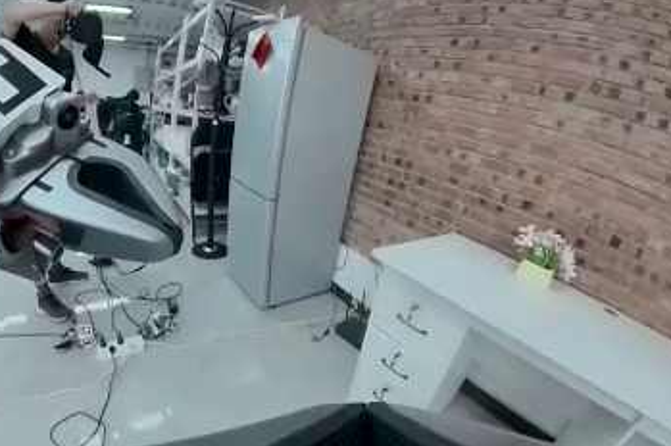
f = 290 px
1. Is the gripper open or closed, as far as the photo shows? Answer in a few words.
Can't tell from this view
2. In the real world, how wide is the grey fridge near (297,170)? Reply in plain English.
Probably around 0.71 m.
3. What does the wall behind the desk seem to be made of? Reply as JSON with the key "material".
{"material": "brick"}
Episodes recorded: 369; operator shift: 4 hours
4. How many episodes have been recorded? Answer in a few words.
369 episodes
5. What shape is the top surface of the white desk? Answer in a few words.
A long rectangle
